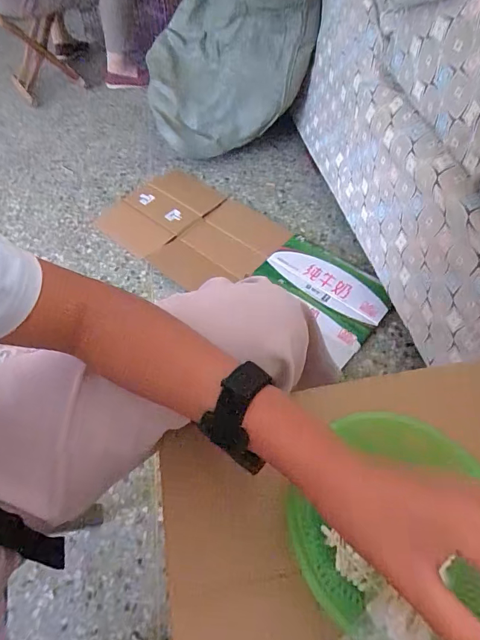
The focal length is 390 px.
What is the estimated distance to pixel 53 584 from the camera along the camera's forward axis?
0.687 metres

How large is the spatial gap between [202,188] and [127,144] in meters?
0.440

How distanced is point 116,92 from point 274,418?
6.047 feet

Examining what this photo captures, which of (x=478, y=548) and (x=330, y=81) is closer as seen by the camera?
(x=478, y=548)

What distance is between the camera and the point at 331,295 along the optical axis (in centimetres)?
104.1

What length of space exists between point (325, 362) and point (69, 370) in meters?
0.310

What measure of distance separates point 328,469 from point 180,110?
1469 millimetres

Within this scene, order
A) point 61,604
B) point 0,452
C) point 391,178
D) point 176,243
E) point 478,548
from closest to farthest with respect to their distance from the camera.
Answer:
1. point 478,548
2. point 0,452
3. point 61,604
4. point 391,178
5. point 176,243

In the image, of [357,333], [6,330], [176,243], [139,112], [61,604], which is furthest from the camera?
[139,112]

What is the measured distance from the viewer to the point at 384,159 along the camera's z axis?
34.44 inches

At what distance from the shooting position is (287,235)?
47.60 inches

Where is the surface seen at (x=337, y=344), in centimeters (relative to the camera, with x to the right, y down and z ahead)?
(23.6, 5.6, 97.3)

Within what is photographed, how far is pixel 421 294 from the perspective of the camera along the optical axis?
0.834m

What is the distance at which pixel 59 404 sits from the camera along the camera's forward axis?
0.371m

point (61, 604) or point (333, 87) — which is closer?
point (61, 604)

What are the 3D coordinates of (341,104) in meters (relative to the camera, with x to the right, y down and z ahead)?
(0.282, -0.606, 1.074)

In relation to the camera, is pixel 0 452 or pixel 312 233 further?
pixel 312 233

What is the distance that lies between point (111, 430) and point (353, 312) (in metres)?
0.762

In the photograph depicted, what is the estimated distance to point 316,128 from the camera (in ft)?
4.293

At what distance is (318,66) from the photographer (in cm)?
113.2

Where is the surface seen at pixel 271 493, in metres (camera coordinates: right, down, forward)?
(0.028, 0.158, 0.375)

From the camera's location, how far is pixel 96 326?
31.2 centimetres

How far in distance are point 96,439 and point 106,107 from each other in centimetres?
174.3
